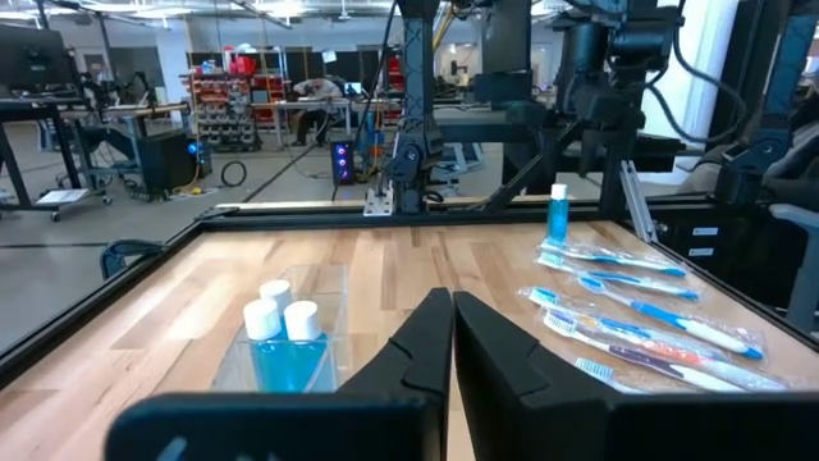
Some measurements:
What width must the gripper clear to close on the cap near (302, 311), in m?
0.023 meters wide.
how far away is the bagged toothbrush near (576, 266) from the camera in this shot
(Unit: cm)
Roughly 57.0 centimeters from the viewpoint.
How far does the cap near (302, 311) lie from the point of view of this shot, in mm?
Around 288 millimeters.
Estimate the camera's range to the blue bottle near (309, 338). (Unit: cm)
Somewhere near 28.7 centimeters.
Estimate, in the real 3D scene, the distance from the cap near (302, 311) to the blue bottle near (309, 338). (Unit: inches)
My estimate is 0.8 inches.
